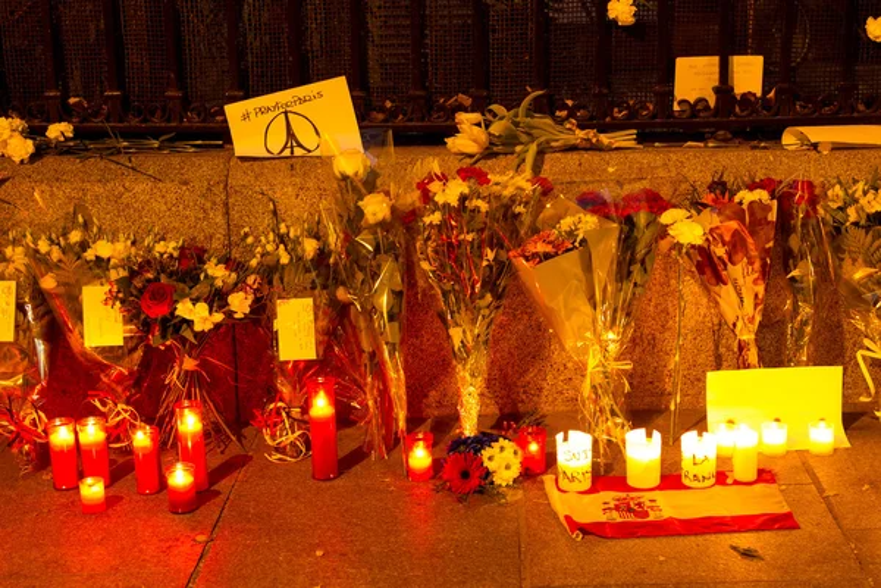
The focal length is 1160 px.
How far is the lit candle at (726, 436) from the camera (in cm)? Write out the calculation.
Edge pixels: (727, 419), (725, 457)
Physical size: about 13.0 cm
Apparent size = sqrt((727 - 725)^2 + (457 - 419)^2) = 38 px
Depth = focal length * physical size / apparent size = 1160 * 13.0 / 38 = 396.8 cm
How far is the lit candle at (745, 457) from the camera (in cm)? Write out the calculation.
Edge pixels: (746, 425), (744, 483)
Physical size: about 18.7 cm
Apparent size = sqrt((746 - 744)^2 + (483 - 425)^2) = 58 px
Depth = focal length * physical size / apparent size = 1160 * 18.7 / 58 = 374.0 cm
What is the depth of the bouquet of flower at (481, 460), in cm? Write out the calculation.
Edge pixels: (441, 463), (522, 463)
Physical size: about 25.9 cm
Apparent size = 522 - 441 = 81 px
Depth = focal length * physical size / apparent size = 1160 * 25.9 / 81 = 370.9 cm
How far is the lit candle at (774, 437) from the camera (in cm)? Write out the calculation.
Edge pixels: (774, 419), (774, 456)
Physical size: about 12.6 cm
Apparent size = 456 - 419 = 37 px
Depth = focal length * physical size / apparent size = 1160 * 12.6 / 37 = 395.0 cm
